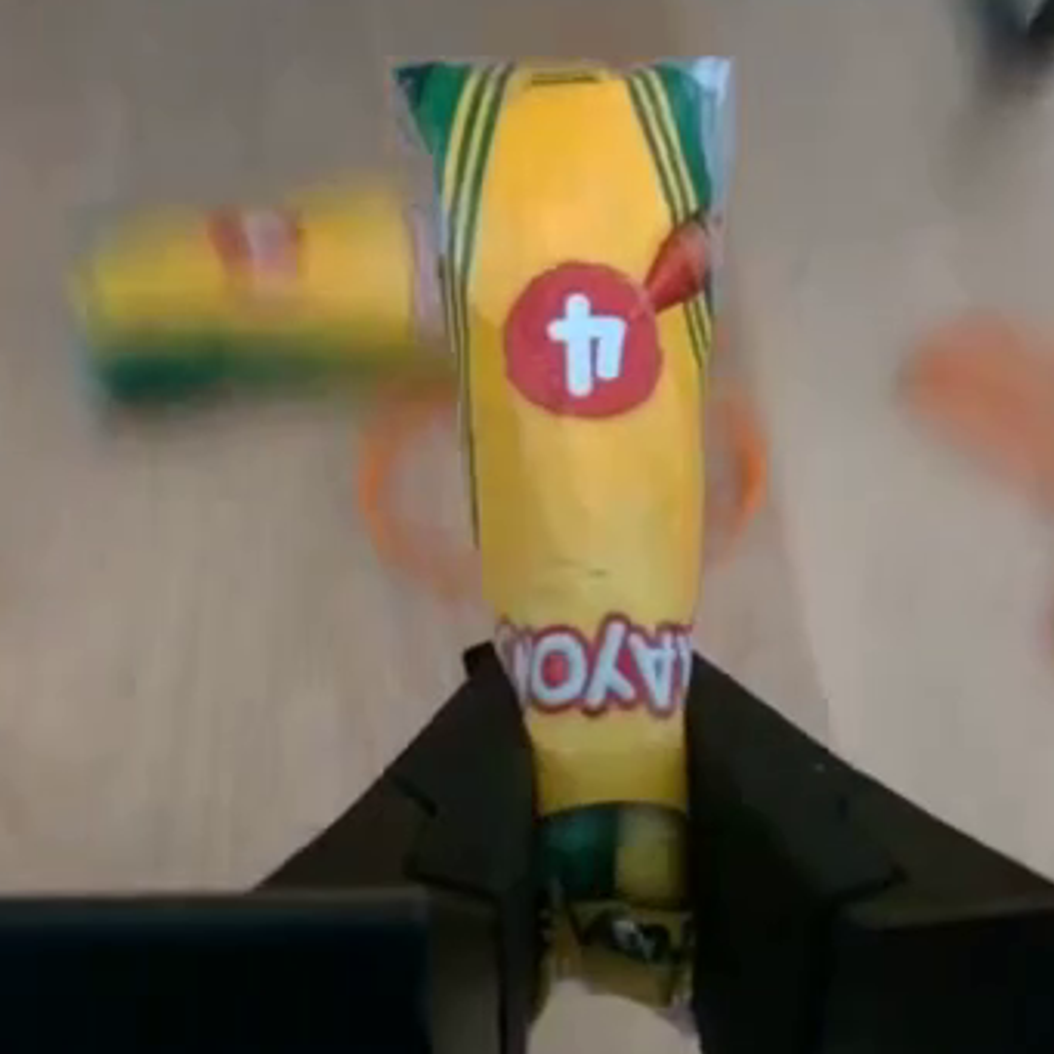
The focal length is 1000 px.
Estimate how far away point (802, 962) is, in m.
0.061
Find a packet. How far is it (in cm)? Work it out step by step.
Position in the image: (576, 146)
Endpoints: (562, 63), (562, 975)
Size in the image = 975 − 63 = 912 px
Physical size ≈ 8.3 cm
Distance from the camera = focal length × physical size ÷ size in the image = 1000 × 8.3 ÷ 912 = 9.1 cm
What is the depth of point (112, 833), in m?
0.151
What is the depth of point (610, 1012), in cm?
14.2
